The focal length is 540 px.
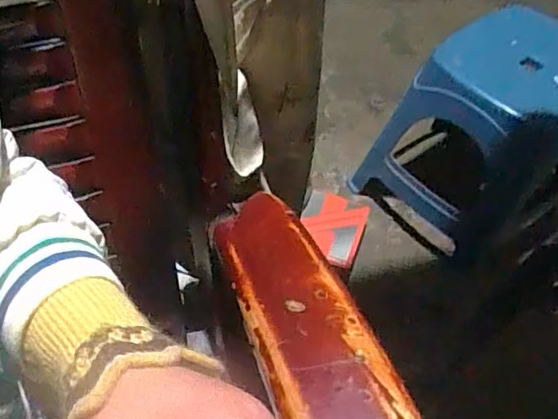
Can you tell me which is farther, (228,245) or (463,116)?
(463,116)

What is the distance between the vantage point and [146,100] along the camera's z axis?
48.7cm

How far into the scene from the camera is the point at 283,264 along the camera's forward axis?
45.4cm

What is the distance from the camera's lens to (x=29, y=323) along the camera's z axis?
10.15 inches

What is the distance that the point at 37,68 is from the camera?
0.431 m

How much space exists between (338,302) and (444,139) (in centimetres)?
93.8

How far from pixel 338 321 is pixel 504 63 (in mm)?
725

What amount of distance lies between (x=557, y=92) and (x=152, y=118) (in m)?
0.704

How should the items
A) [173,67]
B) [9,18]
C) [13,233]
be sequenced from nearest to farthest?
[13,233]
[9,18]
[173,67]

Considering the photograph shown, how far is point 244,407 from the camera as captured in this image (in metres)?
0.188

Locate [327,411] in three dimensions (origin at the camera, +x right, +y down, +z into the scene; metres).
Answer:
(0.029, 0.129, 0.347)

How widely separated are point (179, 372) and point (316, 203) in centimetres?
88.9

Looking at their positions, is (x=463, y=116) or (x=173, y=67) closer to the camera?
(x=173, y=67)

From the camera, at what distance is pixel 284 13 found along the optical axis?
49.0cm

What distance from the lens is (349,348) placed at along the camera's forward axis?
38.3 cm

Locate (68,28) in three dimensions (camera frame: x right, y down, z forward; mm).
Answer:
(-173, -148, 427)

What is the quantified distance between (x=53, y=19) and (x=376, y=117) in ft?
3.146

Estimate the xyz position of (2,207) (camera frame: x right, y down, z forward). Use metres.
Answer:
(-0.156, -0.001, 0.281)

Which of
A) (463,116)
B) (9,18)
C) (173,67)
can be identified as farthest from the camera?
(463,116)

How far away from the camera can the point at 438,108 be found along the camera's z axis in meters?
0.991

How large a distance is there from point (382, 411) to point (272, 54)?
33.6 cm

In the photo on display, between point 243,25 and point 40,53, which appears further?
point 243,25

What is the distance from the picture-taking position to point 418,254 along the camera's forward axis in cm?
110.1
